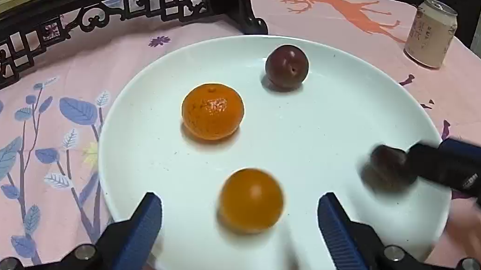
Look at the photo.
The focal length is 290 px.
Question: Is the dark red plum's pixel column index in the image higher than the mandarin at 212,110's?
Answer: Yes.

Question: If objects are stored in an array ordered by image column, with index 0 at the left, which gets index 0: the dark red plum or the dark brown passion fruit at 389,169?
Answer: The dark red plum.

Question: If the smooth orange fruit at 251,199 and the dark brown passion fruit at 389,169 were packed into a tray keeping their left-to-right order from the photo, which end would the smooth orange fruit at 251,199 go in, right or left?
Answer: Left.

Question: Suppose a haze effect is added that grows stronger toward the top of the picture; which of the mandarin at 212,110 or the smooth orange fruit at 251,199 looks hazier?
Answer: The mandarin.

